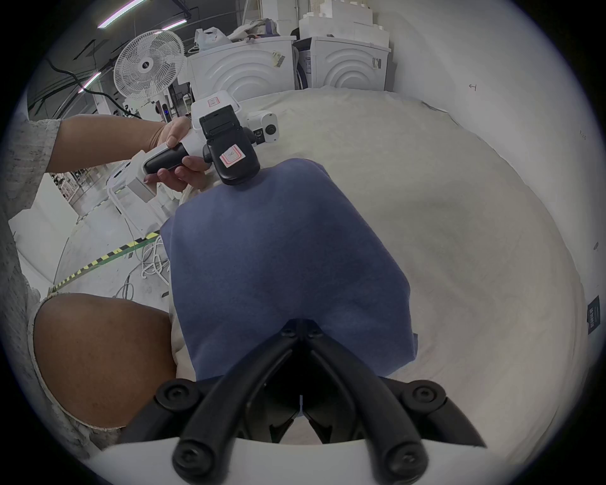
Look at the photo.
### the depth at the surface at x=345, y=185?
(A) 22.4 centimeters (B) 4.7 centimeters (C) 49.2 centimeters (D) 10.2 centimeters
A

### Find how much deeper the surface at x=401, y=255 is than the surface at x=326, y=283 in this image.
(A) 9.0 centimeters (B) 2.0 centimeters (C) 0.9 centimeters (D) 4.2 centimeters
D

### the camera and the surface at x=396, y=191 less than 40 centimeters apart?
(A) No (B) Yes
B

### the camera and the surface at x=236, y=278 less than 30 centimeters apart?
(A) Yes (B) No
A

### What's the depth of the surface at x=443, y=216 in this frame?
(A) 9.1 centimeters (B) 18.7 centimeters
B

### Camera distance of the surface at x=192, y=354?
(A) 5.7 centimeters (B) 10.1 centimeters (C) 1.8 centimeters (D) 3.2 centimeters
B

